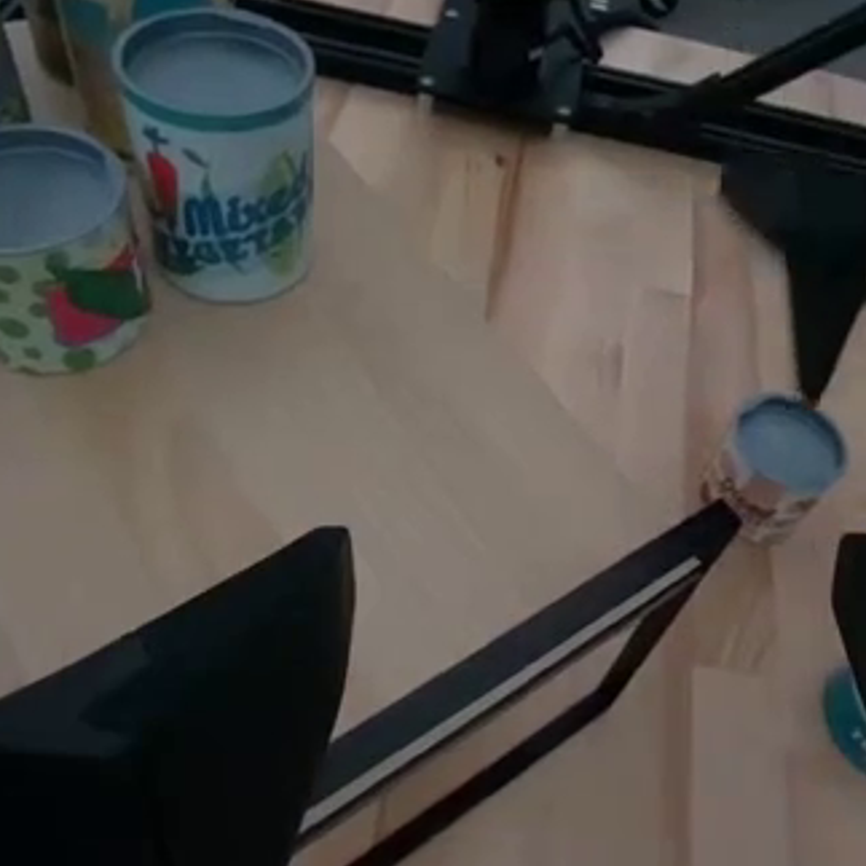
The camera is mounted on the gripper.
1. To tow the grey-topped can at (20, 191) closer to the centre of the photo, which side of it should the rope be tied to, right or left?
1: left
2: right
2
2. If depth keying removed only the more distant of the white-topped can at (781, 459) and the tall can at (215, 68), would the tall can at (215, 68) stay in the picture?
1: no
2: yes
2
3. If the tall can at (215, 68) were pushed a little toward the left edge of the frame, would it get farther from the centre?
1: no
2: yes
2
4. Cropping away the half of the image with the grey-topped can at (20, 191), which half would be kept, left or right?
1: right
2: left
1
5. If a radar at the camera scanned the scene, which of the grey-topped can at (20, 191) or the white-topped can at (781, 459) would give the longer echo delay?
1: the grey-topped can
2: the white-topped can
2
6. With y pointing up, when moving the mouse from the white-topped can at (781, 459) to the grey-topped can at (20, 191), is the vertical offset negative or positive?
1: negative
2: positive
2
